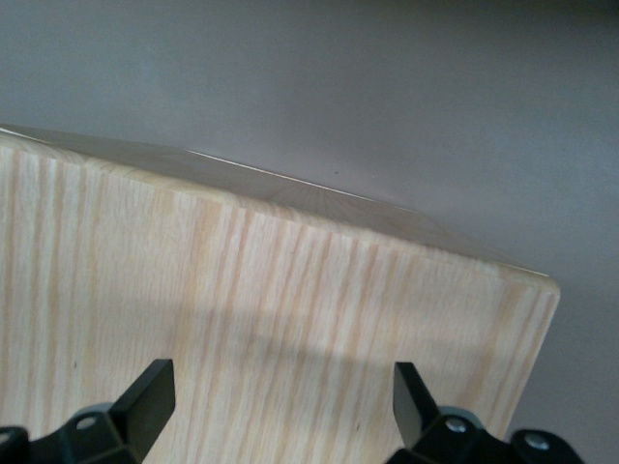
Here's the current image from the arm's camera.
Operator: Depth reading at the spot at pixel [175, 76]? Answer in a sentence.
Robot: The spot at pixel [175, 76] is at a depth of 0.40 m.
Operator: How far into the scene is the spot at pixel [401, 336], counting from the camera? Answer in a sentence.
Robot: The picture puts the spot at pixel [401, 336] at a depth of 0.18 m.
Operator: What's the distance from my viewpoint to the spot at pixel [486, 115]? Answer in a sentence.
Robot: From the lens, the spot at pixel [486, 115] is about 0.40 m away.
